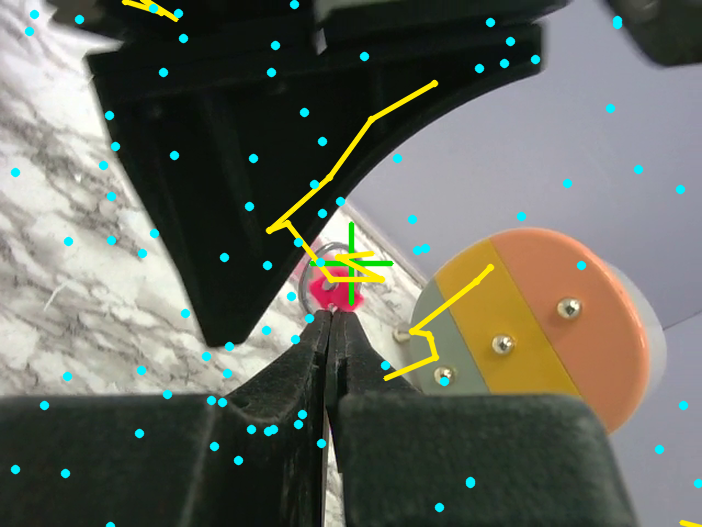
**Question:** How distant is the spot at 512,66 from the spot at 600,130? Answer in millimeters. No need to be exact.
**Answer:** approx. 560 mm

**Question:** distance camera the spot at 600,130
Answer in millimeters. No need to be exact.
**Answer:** approx. 556 mm

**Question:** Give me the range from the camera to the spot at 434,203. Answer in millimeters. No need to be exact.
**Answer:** approx. 666 mm

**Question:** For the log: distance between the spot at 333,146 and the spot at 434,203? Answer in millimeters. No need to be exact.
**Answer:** approx. 574 mm

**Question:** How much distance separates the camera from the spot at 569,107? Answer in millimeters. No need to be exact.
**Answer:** approx. 553 mm

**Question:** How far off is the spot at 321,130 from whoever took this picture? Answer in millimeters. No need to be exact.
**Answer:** approx. 109 mm

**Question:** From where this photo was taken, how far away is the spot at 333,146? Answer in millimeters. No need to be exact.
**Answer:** approx. 111 mm

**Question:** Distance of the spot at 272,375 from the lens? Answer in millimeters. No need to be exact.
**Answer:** approx. 89 mm

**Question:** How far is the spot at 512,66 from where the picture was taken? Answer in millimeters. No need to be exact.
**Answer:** approx. 94 mm

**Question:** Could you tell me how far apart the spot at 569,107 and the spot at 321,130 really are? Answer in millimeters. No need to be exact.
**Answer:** approx. 556 mm

